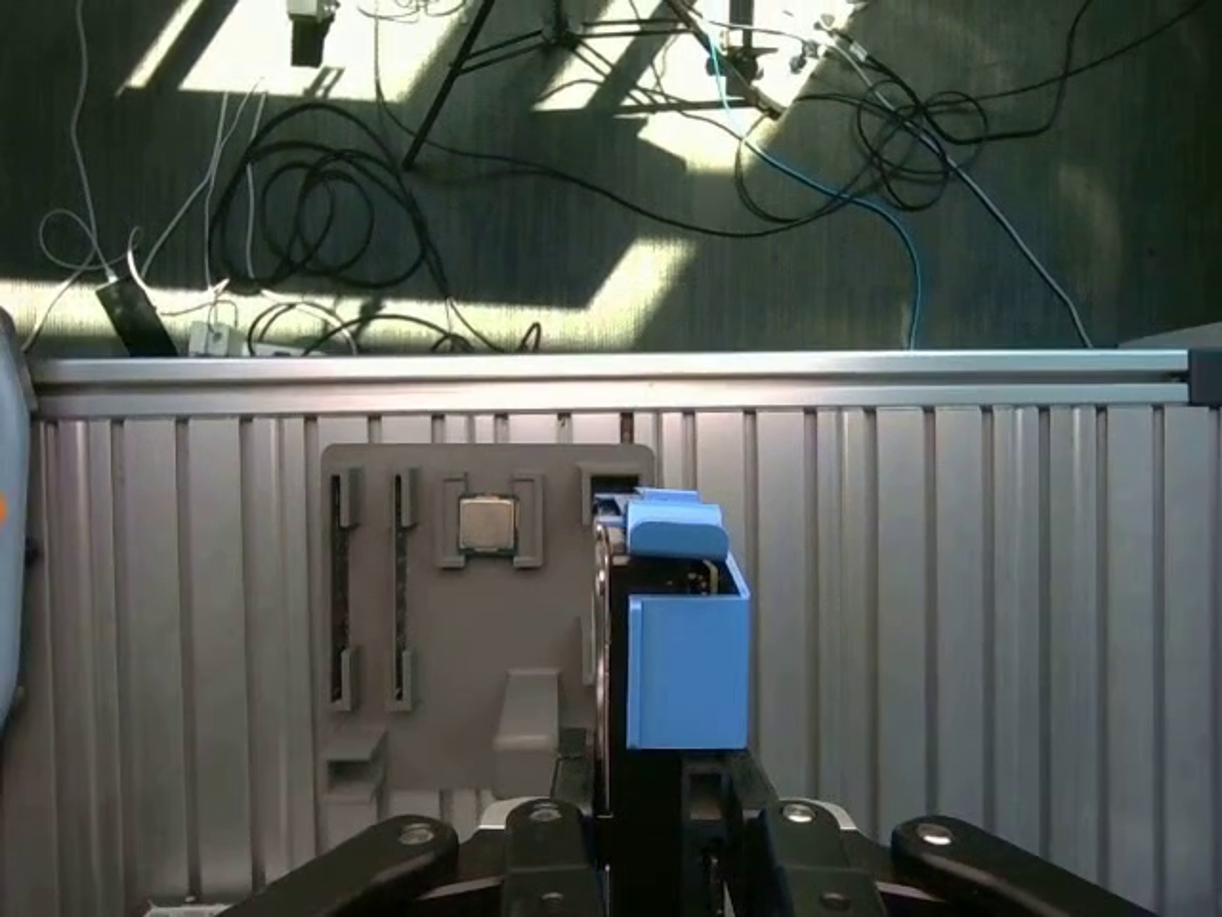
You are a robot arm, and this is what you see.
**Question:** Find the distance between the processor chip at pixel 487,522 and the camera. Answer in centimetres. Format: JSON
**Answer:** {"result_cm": 45.9}

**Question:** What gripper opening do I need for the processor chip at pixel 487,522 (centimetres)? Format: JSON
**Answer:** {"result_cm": 3.4}

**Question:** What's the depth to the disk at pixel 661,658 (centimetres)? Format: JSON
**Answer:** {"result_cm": 11.6}

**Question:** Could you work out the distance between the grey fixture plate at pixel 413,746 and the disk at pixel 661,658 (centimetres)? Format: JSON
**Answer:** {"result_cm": 40.4}

